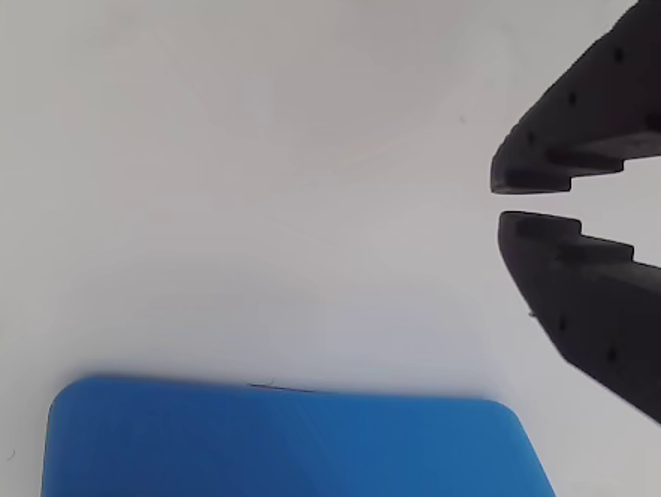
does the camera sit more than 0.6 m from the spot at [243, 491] nope
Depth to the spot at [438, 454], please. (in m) 0.345 m
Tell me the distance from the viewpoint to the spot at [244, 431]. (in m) 0.328 m
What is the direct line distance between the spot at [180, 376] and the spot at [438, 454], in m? 0.096 m
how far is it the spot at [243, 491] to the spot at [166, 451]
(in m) 0.028 m
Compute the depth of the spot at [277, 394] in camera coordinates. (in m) 0.352 m
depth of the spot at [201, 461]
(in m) 0.308 m
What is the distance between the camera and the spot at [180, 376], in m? 0.346 m
